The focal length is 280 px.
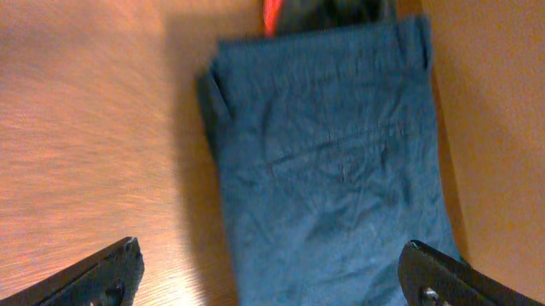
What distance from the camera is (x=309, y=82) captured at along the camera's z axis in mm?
244

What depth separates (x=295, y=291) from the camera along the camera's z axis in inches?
9.57

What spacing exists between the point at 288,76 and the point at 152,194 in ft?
0.487

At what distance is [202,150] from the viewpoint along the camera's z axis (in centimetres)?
24.3

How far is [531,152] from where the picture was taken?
0.373m

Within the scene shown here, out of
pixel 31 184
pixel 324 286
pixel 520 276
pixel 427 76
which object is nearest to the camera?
pixel 31 184

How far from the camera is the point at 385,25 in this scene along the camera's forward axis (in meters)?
0.254

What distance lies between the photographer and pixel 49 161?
0.188m

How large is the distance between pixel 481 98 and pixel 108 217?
504 mm

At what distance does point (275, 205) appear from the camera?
0.770ft

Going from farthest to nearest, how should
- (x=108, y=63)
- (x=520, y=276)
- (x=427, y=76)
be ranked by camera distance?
(x=520, y=276), (x=427, y=76), (x=108, y=63)

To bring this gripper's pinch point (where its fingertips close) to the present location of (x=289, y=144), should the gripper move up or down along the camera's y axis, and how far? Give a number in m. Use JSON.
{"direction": "up", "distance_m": 0.042}

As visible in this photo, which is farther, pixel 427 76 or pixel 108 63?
pixel 427 76

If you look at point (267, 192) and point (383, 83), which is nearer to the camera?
point (267, 192)

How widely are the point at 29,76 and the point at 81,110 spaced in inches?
1.45

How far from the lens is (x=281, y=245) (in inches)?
9.30

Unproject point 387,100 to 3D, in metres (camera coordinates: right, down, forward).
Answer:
(0.113, -0.049, 0.265)

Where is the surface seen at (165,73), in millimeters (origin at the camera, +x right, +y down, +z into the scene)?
(-89, -67, 234)

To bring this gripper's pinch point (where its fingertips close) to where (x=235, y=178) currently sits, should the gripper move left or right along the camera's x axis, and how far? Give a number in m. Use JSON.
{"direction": "left", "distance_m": 0.028}

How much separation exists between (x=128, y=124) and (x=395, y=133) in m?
0.240

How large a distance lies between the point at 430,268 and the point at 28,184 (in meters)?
0.231

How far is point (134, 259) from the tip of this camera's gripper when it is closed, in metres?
0.045

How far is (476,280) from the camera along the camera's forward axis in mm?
64

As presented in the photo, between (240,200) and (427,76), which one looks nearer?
(240,200)

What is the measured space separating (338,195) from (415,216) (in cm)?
9.7

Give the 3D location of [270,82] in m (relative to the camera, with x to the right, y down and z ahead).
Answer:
(0.000, -0.059, 0.235)

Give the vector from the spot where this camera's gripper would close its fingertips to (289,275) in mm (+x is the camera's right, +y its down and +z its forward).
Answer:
(17, 73, 145)
